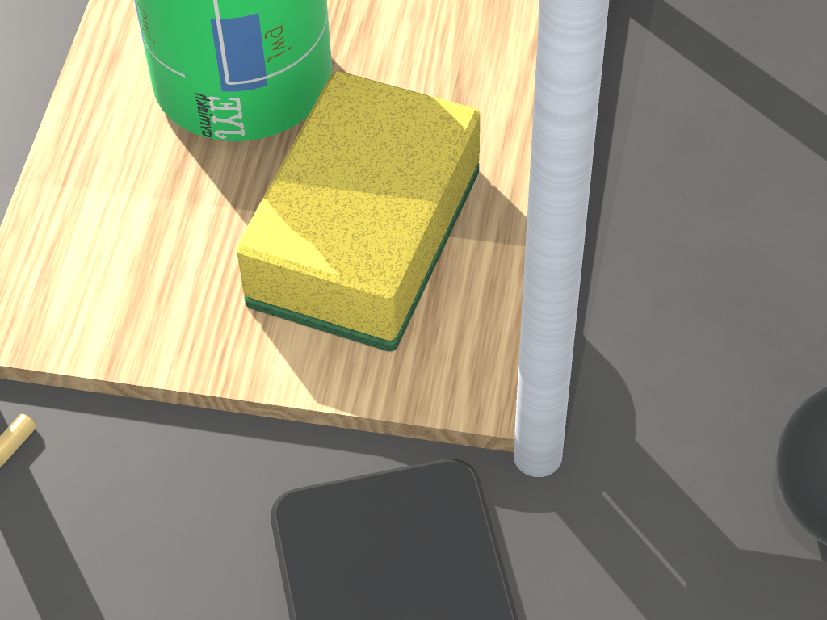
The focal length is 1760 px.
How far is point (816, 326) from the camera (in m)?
0.629
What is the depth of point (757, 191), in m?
0.665
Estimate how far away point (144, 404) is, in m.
0.615
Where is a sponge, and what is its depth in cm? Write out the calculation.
Location: (360, 210)
Endpoints: (304, 324), (413, 91)
Apparent span = √((413 − 304)² + (324 − 91)²) = 257 px
Physical span ≈ 9.5 cm
Depth = focal length × physical span ÷ apparent span = 1760 × 9.5 ÷ 257 = 65.1 cm
